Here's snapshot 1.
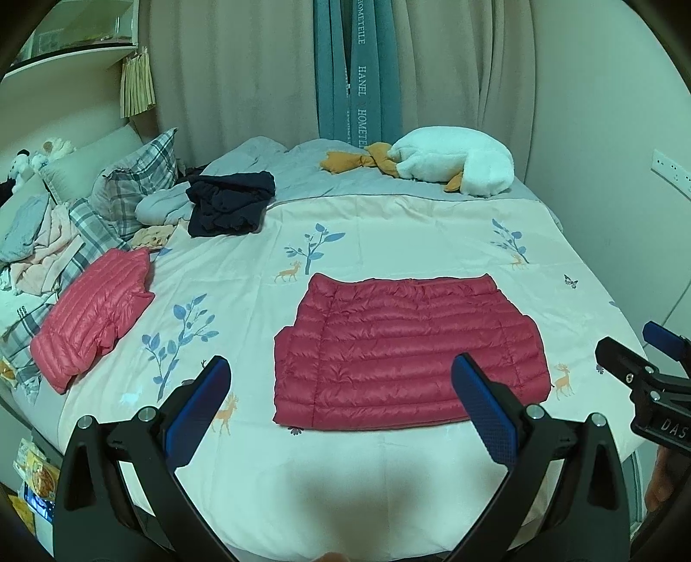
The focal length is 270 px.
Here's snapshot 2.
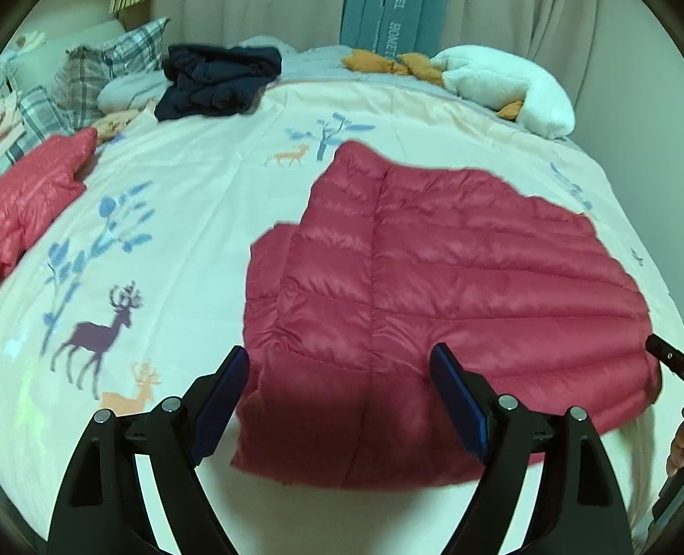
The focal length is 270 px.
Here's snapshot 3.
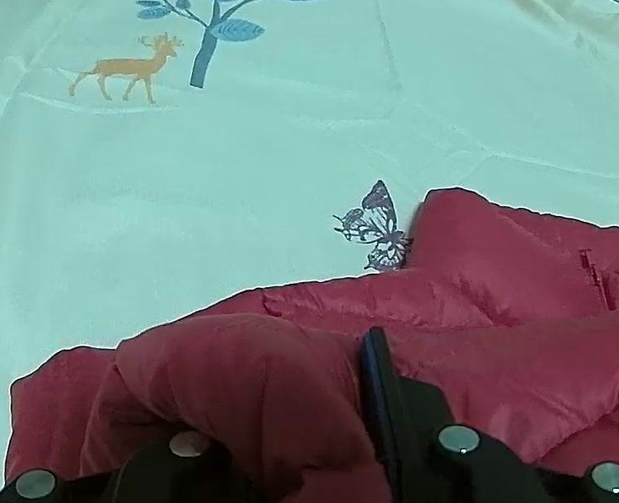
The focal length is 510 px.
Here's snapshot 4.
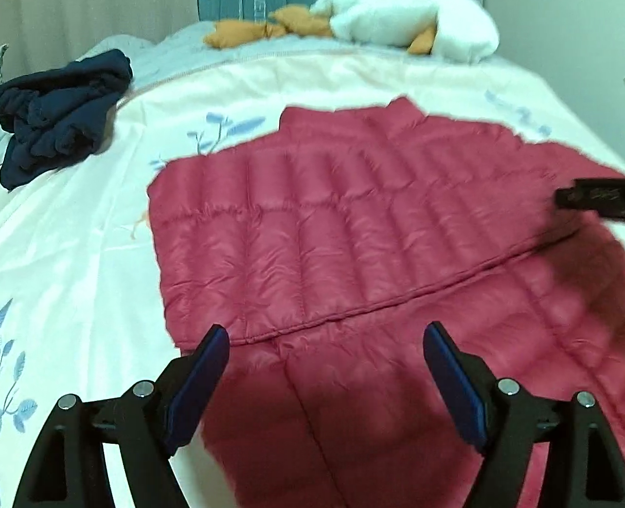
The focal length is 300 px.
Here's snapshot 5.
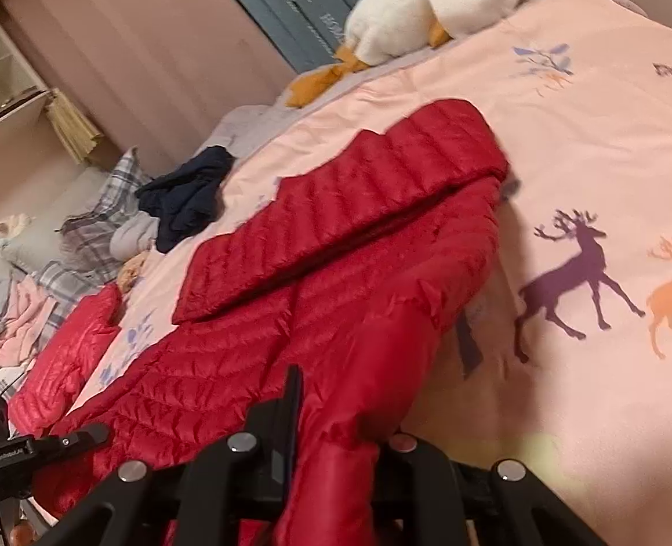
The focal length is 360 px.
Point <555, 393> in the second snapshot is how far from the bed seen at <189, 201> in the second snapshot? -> Estimated: 386 millimeters.
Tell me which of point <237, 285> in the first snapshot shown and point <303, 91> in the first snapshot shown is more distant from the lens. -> Point <303, 91> in the first snapshot shown.
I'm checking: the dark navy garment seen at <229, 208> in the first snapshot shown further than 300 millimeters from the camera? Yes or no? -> yes
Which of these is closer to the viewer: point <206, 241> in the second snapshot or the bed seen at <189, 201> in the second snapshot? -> Pretty sure it's point <206, 241> in the second snapshot.
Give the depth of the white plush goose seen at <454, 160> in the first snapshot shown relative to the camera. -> Maybe 803 millimeters.
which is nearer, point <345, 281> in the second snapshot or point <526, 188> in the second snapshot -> I'd say point <345, 281> in the second snapshot.
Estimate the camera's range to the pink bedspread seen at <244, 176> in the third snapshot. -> The pink bedspread seen at <244, 176> in the third snapshot sits about 258 millimeters away.
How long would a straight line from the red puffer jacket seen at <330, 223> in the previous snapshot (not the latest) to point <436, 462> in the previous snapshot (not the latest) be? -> Straight line: 158 millimeters.
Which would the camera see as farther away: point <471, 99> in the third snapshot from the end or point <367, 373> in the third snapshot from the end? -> Farther: point <471, 99> in the third snapshot from the end
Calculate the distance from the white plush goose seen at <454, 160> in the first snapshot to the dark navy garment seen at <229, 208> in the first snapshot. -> I'd say 764 millimeters.
